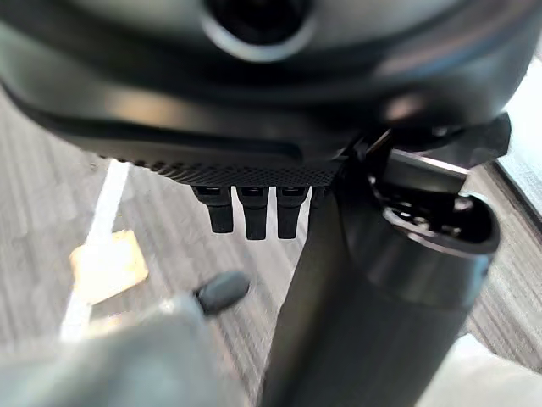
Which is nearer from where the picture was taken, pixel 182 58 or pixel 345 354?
pixel 182 58

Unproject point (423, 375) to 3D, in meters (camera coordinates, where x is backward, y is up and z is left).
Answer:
(-0.069, -0.044, -0.038)

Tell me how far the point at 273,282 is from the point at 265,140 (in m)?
0.586

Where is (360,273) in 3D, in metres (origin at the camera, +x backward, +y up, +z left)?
(-0.062, -0.015, -0.019)

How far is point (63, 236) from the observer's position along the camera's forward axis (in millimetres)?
616

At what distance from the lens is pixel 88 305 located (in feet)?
1.884

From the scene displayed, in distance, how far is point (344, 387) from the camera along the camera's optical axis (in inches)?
2.93

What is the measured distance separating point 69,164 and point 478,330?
3.609 ft

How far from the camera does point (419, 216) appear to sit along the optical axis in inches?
2.48

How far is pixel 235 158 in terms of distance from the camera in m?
0.069

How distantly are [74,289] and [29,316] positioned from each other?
0.102m

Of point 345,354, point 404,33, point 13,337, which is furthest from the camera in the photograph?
point 13,337

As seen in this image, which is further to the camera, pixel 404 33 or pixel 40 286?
pixel 40 286

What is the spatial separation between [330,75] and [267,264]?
609 millimetres

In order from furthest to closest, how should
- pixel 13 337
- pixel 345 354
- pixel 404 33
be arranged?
1. pixel 13 337
2. pixel 345 354
3. pixel 404 33

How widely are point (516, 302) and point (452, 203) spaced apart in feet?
2.714

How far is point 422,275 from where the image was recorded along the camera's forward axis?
56 mm

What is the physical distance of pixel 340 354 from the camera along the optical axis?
71 millimetres

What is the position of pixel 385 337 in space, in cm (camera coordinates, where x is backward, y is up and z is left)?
(-6.3, -3.0, -2.5)

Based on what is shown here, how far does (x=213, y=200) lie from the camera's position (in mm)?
131

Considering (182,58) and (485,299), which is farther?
(485,299)

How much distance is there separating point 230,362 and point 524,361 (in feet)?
1.979

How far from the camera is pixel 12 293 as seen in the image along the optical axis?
563 millimetres
